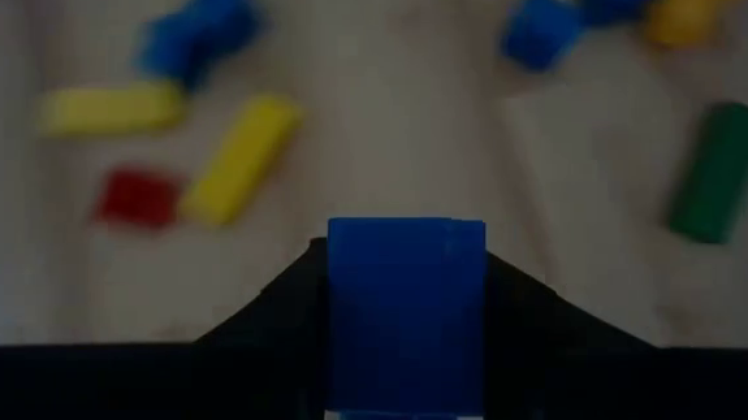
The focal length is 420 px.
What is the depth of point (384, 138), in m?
0.243
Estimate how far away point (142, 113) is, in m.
0.237
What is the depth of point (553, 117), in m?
0.241
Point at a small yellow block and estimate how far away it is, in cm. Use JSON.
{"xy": [683, 16], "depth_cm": 22.1}
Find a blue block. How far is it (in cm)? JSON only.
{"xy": [405, 262], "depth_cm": 8.2}
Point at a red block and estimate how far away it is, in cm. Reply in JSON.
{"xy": [139, 199], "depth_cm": 22.1}
